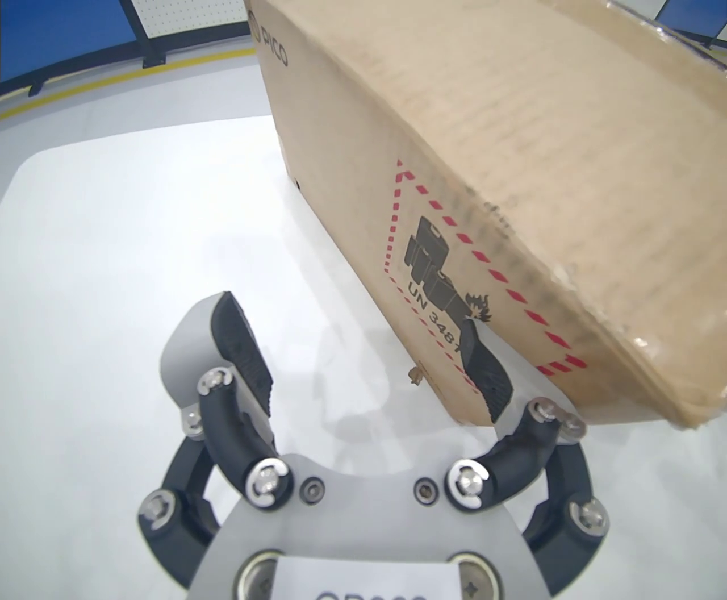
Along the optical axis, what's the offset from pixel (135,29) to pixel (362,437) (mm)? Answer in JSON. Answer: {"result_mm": -1116}
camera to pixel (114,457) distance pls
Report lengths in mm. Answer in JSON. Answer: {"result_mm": 178}
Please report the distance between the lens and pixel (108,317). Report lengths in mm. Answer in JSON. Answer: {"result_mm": 220}
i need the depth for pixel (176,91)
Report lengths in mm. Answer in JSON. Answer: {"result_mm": 1343}
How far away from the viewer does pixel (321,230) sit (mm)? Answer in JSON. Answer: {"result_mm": 267}
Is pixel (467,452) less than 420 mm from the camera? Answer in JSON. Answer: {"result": true}
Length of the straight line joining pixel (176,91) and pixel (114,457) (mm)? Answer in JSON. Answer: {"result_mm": 1885}
